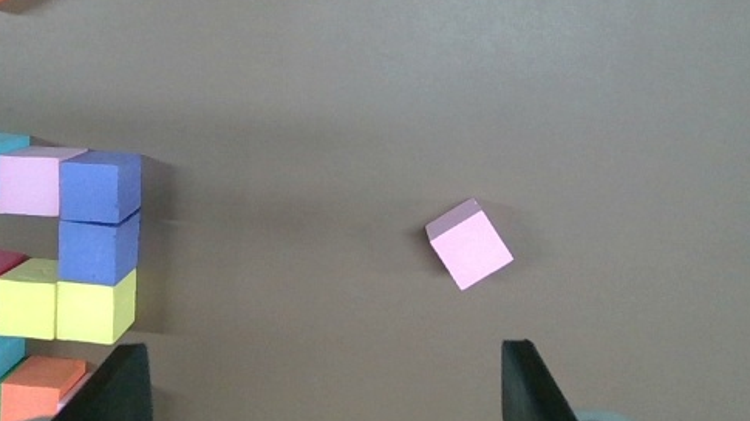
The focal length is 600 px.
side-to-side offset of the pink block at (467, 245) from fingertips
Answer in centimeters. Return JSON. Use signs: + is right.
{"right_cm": 11.2}
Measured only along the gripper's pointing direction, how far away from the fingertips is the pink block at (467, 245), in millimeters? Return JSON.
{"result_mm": 405}
